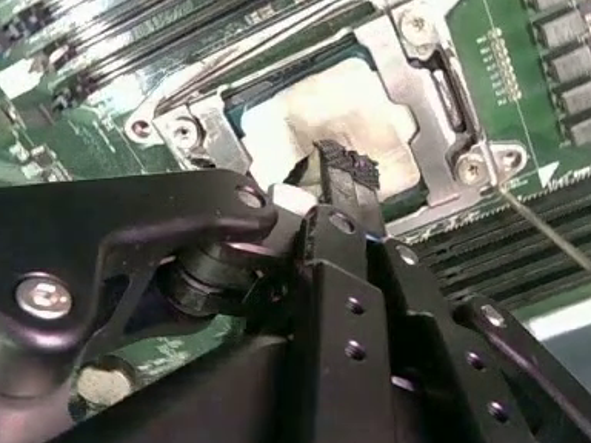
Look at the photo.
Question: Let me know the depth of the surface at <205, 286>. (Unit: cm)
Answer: about 10.7 cm

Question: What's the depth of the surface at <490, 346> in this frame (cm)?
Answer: about 10.2 cm

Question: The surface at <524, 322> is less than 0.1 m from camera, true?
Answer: nope

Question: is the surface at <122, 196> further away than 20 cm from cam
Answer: nope

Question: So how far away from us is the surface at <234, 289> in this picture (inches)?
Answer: about 4.3 in

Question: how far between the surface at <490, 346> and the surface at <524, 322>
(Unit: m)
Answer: about 0.122 m

